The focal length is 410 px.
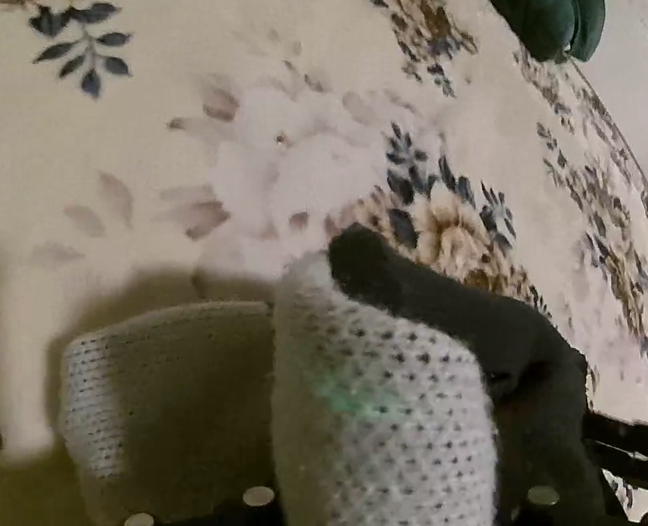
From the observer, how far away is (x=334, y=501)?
2.46 inches

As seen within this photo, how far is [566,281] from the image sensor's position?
1.168ft

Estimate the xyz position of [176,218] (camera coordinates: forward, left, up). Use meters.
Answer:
(0.169, 0.064, 0.020)

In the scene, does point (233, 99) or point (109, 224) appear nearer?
point (109, 224)

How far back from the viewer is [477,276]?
10.66 inches

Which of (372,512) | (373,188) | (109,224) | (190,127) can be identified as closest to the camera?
(372,512)

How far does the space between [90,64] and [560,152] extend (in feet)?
1.89

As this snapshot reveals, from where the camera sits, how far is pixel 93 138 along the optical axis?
158 millimetres

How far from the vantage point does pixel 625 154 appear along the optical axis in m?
0.97

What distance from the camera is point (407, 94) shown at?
0.31 meters

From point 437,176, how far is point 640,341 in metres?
0.44

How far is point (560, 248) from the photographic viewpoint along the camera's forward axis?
14.73 inches

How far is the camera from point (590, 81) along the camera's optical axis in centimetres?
109.2

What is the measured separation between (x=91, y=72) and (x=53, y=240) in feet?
0.30

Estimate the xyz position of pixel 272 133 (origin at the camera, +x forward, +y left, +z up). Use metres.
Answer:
(0.215, 0.030, 0.071)

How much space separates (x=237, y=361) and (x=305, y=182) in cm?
11.2

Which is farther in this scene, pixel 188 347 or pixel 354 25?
pixel 354 25

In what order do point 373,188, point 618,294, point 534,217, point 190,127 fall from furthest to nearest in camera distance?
point 618,294, point 534,217, point 373,188, point 190,127

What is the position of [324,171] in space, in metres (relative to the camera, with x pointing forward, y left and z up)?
(0.226, 0.001, 0.051)

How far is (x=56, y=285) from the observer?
0.431 ft

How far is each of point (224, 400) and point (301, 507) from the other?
2.78 inches

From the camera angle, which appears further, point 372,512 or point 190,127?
point 190,127

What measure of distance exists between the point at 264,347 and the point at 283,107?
14.8cm
